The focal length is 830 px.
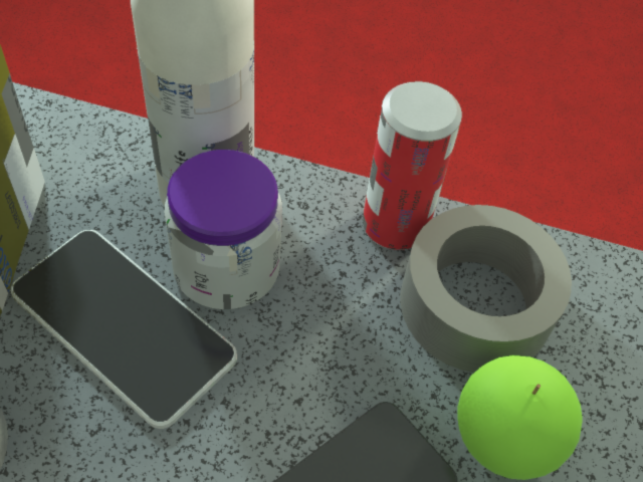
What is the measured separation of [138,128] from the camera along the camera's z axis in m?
0.70

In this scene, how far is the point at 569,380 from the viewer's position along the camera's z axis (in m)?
0.59

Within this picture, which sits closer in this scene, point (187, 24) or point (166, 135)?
point (187, 24)

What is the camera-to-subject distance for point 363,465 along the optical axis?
0.54 metres

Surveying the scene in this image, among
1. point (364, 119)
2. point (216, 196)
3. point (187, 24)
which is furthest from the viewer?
point (364, 119)

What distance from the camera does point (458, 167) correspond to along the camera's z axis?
181.7 centimetres

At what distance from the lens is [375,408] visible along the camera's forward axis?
1.840ft

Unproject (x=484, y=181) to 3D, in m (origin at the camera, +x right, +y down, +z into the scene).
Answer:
(0.352, -0.129, 1.799)

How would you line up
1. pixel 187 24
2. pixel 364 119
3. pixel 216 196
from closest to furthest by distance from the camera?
pixel 187 24 → pixel 216 196 → pixel 364 119

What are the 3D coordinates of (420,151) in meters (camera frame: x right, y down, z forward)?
(0.065, -0.059, 0.547)

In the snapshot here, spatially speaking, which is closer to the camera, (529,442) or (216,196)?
(529,442)

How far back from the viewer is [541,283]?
1.938 ft

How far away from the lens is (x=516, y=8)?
7.021ft

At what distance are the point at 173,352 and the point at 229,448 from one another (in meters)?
0.08

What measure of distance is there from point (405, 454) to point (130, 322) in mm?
210

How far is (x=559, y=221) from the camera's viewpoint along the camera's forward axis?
5.739ft

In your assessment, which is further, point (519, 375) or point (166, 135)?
point (166, 135)

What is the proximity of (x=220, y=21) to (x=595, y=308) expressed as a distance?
13.69 inches

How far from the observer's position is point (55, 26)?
1.99 metres

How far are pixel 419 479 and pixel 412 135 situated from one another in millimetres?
221

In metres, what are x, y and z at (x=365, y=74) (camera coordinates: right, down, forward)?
(0.103, -0.391, 1.964)

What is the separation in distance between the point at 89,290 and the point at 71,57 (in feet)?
4.82

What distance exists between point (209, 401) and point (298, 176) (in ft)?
0.68
